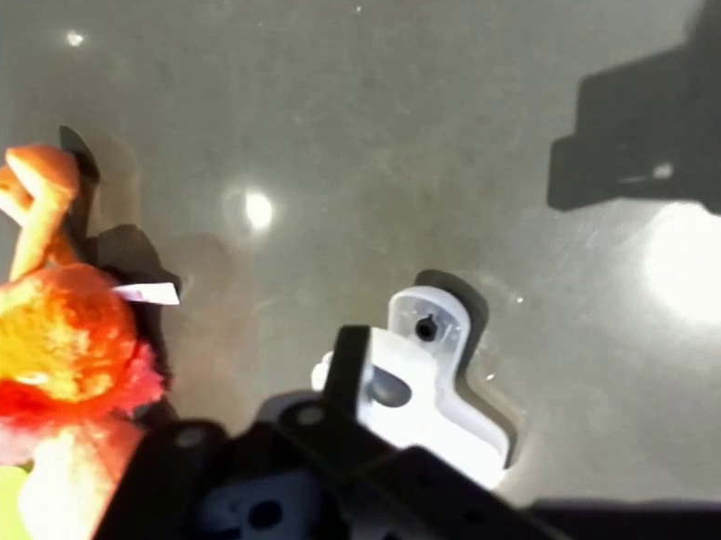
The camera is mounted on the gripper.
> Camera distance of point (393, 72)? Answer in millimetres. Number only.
252
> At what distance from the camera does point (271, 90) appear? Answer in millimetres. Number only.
288
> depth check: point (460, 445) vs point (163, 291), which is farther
point (163, 291)
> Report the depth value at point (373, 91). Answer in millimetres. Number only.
259
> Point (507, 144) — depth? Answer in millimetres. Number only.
234
